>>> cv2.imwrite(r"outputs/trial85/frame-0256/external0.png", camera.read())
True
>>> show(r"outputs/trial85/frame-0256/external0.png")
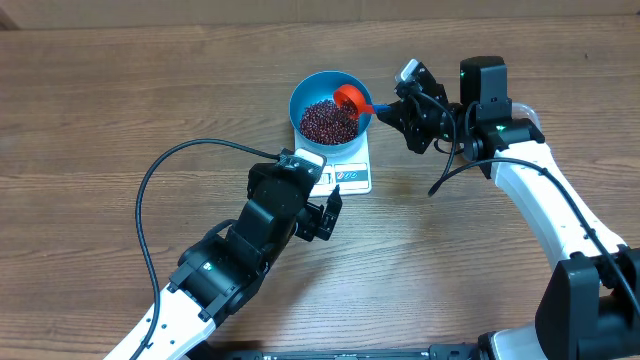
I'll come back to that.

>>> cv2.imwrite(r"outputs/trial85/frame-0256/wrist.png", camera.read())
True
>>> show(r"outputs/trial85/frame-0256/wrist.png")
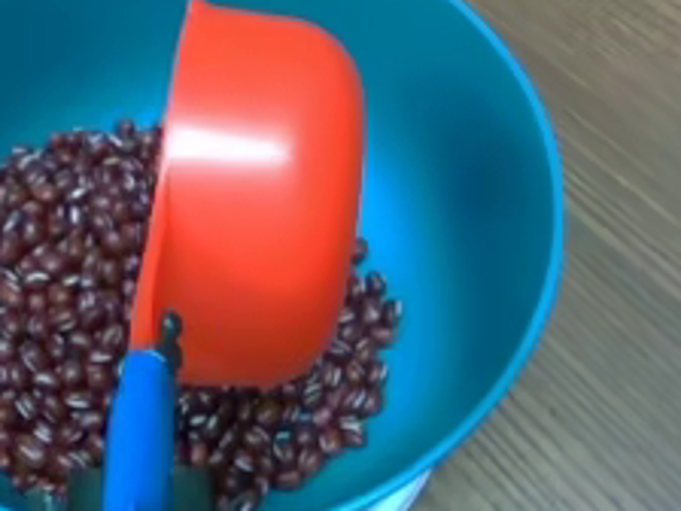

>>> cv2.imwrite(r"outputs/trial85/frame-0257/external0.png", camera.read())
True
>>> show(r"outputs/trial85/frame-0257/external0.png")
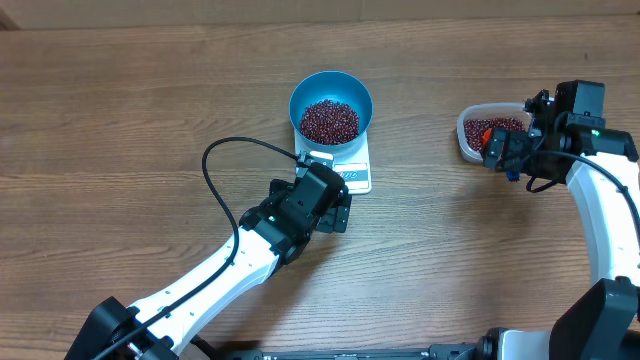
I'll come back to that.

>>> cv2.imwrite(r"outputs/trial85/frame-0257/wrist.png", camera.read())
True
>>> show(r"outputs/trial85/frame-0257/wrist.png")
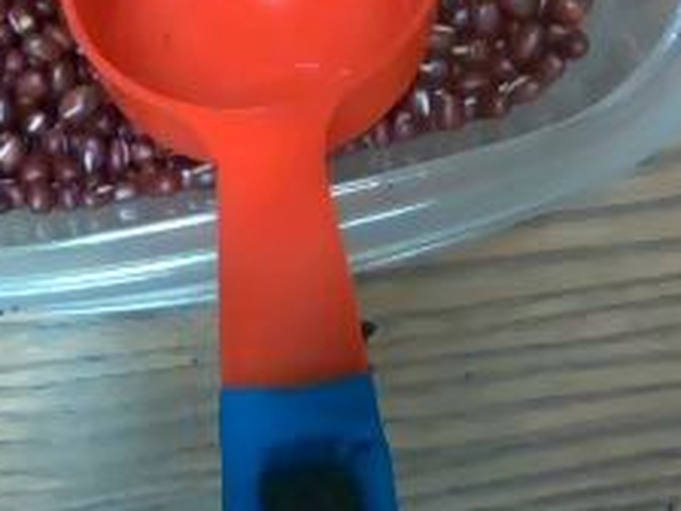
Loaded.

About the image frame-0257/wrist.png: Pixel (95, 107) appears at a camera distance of 19.1 cm.
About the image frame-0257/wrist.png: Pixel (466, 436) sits 22.8 cm from the camera.
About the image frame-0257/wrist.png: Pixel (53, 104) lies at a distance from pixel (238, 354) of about 7.9 cm.
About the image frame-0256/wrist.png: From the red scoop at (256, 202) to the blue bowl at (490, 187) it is 11.7 cm.
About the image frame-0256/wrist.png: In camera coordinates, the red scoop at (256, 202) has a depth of 13.9 cm.
